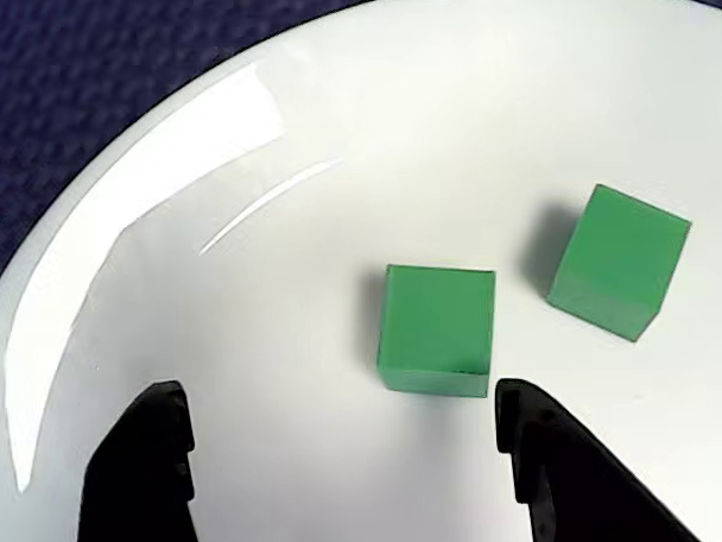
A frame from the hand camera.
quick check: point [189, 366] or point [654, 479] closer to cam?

Should be point [654, 479].

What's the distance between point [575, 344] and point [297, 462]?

I get 72 millimeters.

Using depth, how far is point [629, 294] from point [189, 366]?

About 108 millimeters, straight-line.

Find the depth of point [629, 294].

Point [629, 294] sits about 130 millimeters away.

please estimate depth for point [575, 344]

149 millimeters.

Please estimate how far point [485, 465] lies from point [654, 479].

Straight line: 41 millimeters.

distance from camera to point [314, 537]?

Somewhere near 141 millimeters.

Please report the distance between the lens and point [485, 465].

143 millimeters.

